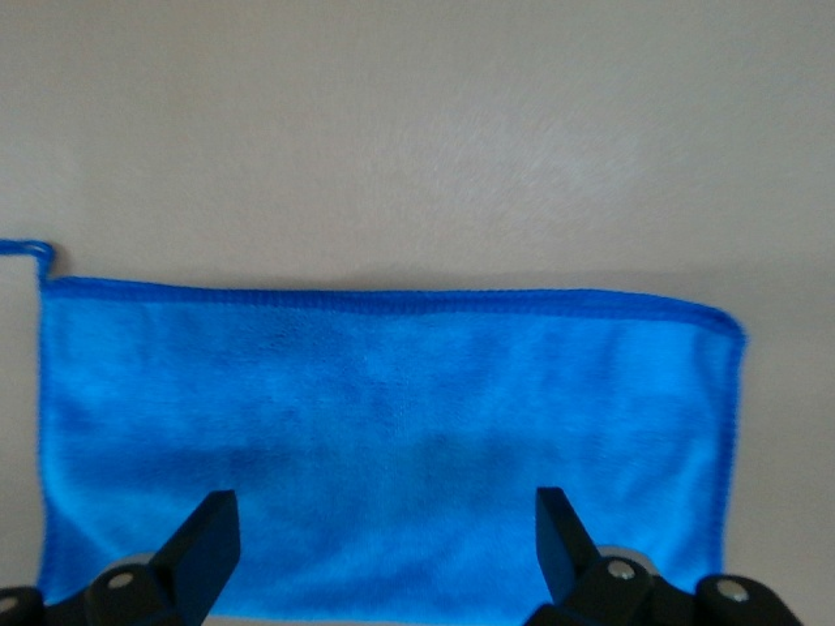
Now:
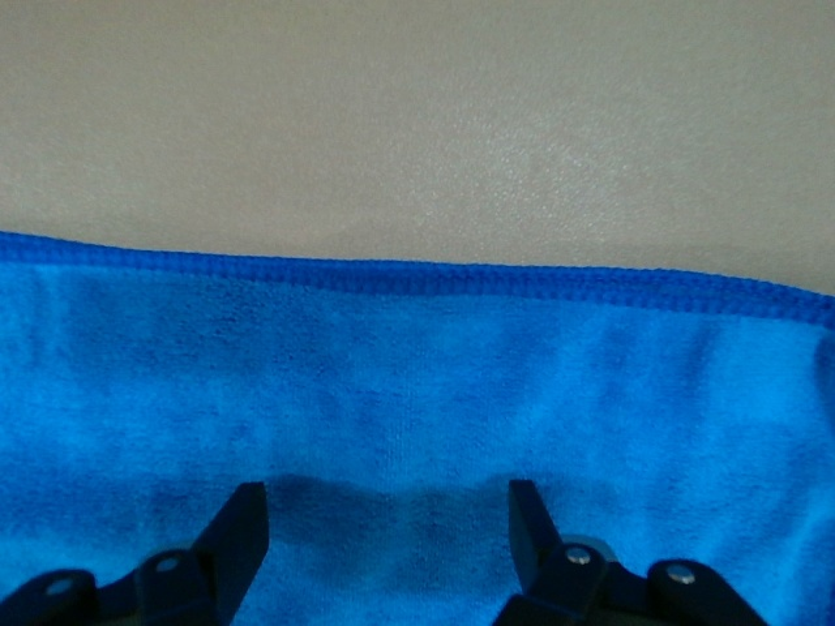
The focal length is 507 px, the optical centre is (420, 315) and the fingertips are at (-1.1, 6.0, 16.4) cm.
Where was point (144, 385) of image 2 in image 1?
[220, 384]
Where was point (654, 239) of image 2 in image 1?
[578, 266]
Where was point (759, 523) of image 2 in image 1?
[659, 465]
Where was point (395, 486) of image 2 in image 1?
[400, 448]
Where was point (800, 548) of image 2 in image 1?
[689, 482]
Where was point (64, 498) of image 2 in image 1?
[169, 465]
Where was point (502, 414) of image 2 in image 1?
[474, 395]
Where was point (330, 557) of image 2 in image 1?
[356, 501]
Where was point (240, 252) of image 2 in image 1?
[285, 287]
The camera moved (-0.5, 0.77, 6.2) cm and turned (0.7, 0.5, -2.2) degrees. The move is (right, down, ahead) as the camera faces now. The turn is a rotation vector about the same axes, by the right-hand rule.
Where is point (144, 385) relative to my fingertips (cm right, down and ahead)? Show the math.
Match in image 1: (220, 384)
Lens distortion: small
Corrected for the turn = (220, 384) rotated by (-0.7, -0.5, 2.2) degrees = (212, 383)
Disparity in x = 212 - 144 = 68 px
Pixels from centre = 212 - 420 = -208 px
Depth = (focal length * move right - pixels from centre * move ahead) / disparity = (507 * (-0.5) - (-208) * 6.2) / 68 = (-253.5 - (-1289.6)) / 68 = 1036.1 / 68 = 15.2 cm
Right of the camera = (x - centre x) * depth / focal length = (144 - 420) * 15.2 / 507 = -8.3 cm
Down from the camera = (y - centre y) * depth / focal length = (385 - 315) * 15.2 / 507 = 2.1 cm
Offset = (right, down, depth) - fingertips = (-8.3, 2.1, 15.2) - (-1.1, 6.0, 16.4) = (-7.2, -3.9, -1.2) cm
Between the fingers? no
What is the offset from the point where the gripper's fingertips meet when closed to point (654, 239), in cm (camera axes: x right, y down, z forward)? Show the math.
Match in image 1: (578, 266)
Lens distortion: small
Corrected for the turn = (578, 266) rotated by (-0.7, -0.5, 2.2) degrees = (575, 278)
Disparity in x = 575 - 654 = -79 px
Pixels from centre = 575 - 420 = 155 px
Depth = (focal length * move right - pixels from centre * move ahead) / disparity = (507 * (-0.5) - 155 * 6.2) / (-79) = (-253.5 - 961) / (-79) = -1214.5 / (-79) = 15.4 cm
Right of the camera = (x - centre x) * depth / focal length = (654 - 420) * 15.4 / 507 = 7.1 cm
Down from the camera = (y - centre y) * depth / focal length = (239 - 315) * 15.4 / 507 = -2.3 cm
Offset = (right, down, depth) - fingertips = (7.1, -2.3, 15.4) - (-1.1, 6.0, 16.4) = (8.2, -8.3, -1.0) cm
Between the fingers? no
